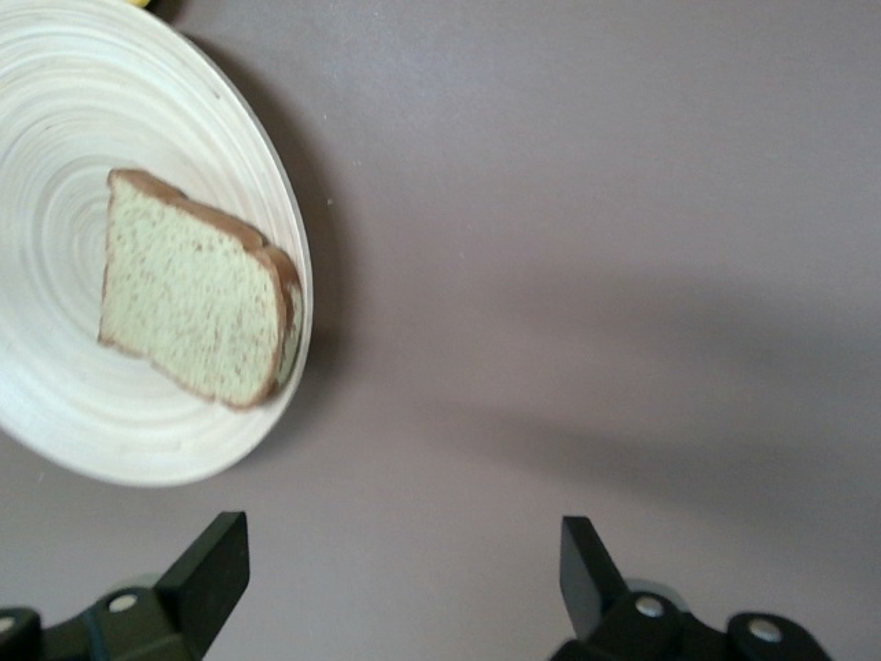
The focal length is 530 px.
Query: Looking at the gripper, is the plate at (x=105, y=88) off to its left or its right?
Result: That's left.
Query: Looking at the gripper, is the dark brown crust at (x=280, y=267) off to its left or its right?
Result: That's left.
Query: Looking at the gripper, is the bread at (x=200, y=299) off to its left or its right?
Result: That's left.
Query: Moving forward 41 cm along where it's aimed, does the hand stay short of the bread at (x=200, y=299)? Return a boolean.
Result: false
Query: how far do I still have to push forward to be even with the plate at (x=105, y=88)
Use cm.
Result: 16.5 cm along the approach axis.
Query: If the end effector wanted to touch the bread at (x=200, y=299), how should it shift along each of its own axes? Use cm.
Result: The TCP reaches the bread at (x=200, y=299) after a tool-frame translation of 13.4 cm left, 6.1 cm up and 16.5 cm forward.
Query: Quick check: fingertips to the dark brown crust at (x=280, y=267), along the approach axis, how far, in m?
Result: About 0.136 m, forward only.
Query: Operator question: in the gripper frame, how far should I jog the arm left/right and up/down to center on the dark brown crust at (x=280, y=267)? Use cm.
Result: It's 7.7 cm left and 8.0 cm up in the gripper's frame.
